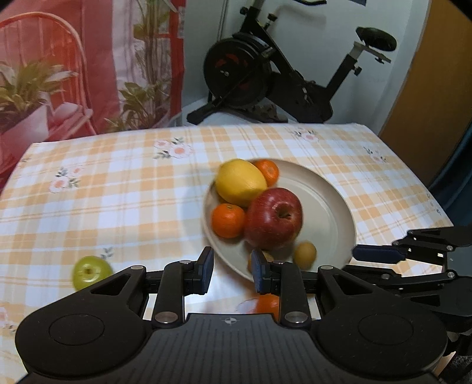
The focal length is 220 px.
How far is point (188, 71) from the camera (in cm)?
125.5
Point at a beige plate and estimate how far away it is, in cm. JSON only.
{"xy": [328, 223], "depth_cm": 28.3}
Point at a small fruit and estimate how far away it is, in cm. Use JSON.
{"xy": [91, 270], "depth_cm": 16.9}
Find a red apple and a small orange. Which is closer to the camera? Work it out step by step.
Red apple: pixel (274, 215), depth ~ 21.1 cm
Small orange: pixel (227, 216), depth ~ 23.4 cm
Depths: 21.1 < 23.4
Closer: red apple
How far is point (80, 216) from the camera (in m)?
0.247
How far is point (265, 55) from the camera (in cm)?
99.3
